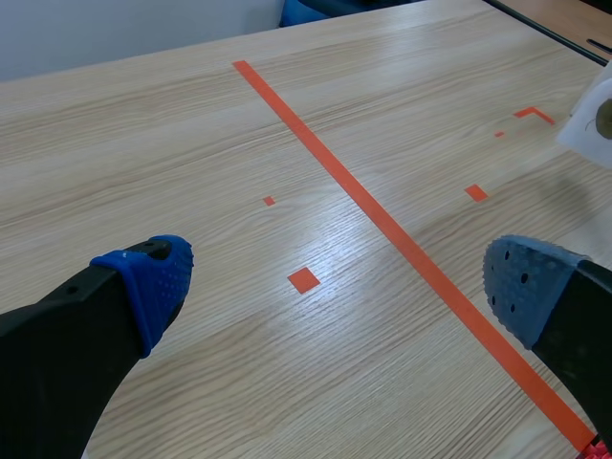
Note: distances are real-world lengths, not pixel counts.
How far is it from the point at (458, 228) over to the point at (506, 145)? 142 mm
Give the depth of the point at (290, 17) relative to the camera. 1257 mm
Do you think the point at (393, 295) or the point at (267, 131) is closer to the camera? the point at (393, 295)
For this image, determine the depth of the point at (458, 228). 343 mm
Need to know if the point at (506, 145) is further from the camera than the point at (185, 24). nope
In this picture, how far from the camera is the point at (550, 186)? 385 mm
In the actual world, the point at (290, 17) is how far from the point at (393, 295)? 1246 mm
